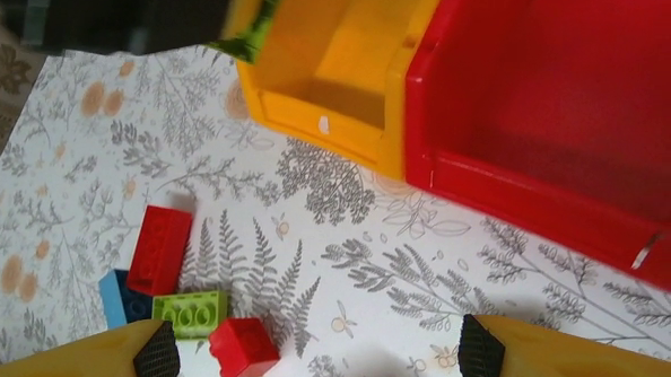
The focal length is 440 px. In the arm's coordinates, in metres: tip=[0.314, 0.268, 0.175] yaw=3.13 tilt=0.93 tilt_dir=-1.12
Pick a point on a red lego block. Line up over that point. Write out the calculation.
Red lego block: pixel (243, 348)
Where the gripper would land: (476, 335)
Error right in the picture ≈ -0.126 m
Error up in the picture ≈ -0.005 m
Picture right, in the arm's axes = (cos(yaw), sin(yaw)) = (cos(3.13), sin(3.13)) = (-1.000, 0.012)
Picture up, in the arm's axes = (-sin(yaw), cos(yaw)) = (-0.012, -1.000)
Move = error right * picture right + error up * picture up = -0.126 * (-1.000, 0.012) + (-0.005) * (-0.012, -1.000) = (0.126, 0.003) m
New position = tip + move = (0.314, 0.268) + (0.126, 0.003) = (0.440, 0.271) m
Length of the move = sqrt(0.126^2 + 0.003^2) = 0.126 m
Lined up before moving (within 0.02 m)? 0.126 >= 0.02, so no
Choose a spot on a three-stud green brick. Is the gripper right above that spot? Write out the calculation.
Three-stud green brick: pixel (194, 314)
Where the gripper would land: (476, 335)
Error right in the picture ≈ -0.185 m
Error up in the picture ≈ 0.017 m
Picture right, in the arm's axes = (cos(yaw), sin(yaw)) = (cos(3.13), sin(3.13)) = (-1.000, 0.012)
Picture up, in the arm's axes = (-sin(yaw), cos(yaw)) = (-0.012, -1.000)
Move = error right * picture right + error up * picture up = -0.185 * (-1.000, 0.012) + 0.017 * (-0.012, -1.000) = (0.185, -0.019) m
New position = tip + move = (0.314, 0.268) + (0.185, -0.019) = (0.499, 0.249) m
Length of the move = sqrt(0.185^2 + (-0.019)^2) = 0.186 m
Lined up (within 0.02 m)? 0.186 >= 0.02, so no
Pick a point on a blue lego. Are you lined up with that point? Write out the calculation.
Blue lego: pixel (124, 305)
Where the gripper would land: (476, 335)
Error right in the picture ≈ -0.237 m
Error up in the picture ≈ 0.023 m
Picture right, in the arm's axes = (cos(yaw), sin(yaw)) = (cos(3.13), sin(3.13)) = (-1.000, 0.012)
Picture up, in the arm's axes = (-sin(yaw), cos(yaw)) = (-0.012, -1.000)
Move = error right * picture right + error up * picture up = -0.237 * (-1.000, 0.012) + 0.023 * (-0.012, -1.000) = (0.237, -0.026) m
New position = tip + move = (0.314, 0.268) + (0.237, -0.026) = (0.551, 0.242) m
Length of the move = sqrt(0.237^2 + (-0.026)^2) = 0.238 m
Lined up (within 0.02 m)? 0.238 >= 0.02, so no
